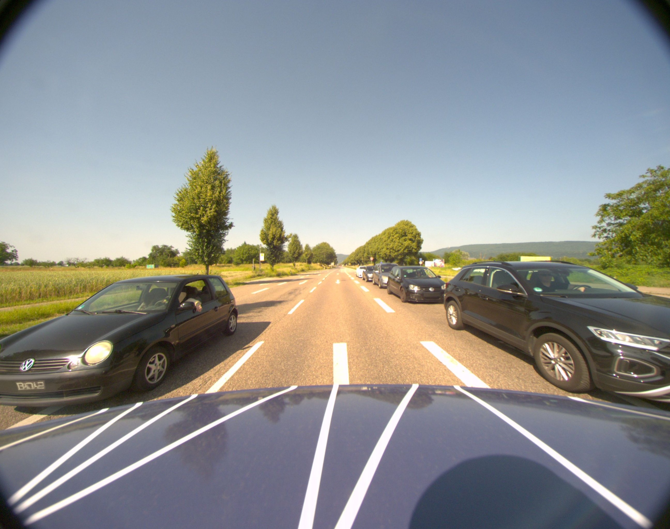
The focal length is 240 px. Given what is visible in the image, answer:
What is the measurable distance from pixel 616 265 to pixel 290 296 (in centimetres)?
3000

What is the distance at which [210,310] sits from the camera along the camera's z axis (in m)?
5.14

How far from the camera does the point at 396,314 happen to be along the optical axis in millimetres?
7685

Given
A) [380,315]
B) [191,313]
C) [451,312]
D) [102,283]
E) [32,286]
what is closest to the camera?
[191,313]

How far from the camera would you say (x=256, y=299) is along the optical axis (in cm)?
1193

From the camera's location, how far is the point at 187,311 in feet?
13.6

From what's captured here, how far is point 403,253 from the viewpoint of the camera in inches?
2975

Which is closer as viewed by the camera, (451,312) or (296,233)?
(451,312)

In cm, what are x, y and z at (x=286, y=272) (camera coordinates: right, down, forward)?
(-975, 96, 4595)

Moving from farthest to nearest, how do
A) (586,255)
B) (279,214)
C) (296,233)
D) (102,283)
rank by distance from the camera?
(296,233) → (279,214) → (586,255) → (102,283)

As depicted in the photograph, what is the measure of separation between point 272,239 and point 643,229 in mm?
40332

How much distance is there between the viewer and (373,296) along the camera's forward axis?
11869 millimetres

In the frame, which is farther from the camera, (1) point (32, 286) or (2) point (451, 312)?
(1) point (32, 286)

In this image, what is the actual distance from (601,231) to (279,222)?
4046cm

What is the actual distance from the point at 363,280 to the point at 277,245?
19.2 m

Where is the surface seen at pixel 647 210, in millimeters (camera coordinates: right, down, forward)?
(27265, -4941, 20603)

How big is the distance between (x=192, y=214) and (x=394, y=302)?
15.8 meters

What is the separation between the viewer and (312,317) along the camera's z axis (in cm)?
757

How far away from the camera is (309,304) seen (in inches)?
398

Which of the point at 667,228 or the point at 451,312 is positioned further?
the point at 667,228

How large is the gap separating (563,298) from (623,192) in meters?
31.2

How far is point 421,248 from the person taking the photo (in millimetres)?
78823

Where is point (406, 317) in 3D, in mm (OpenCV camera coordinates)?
(2208, 1563, 7386)
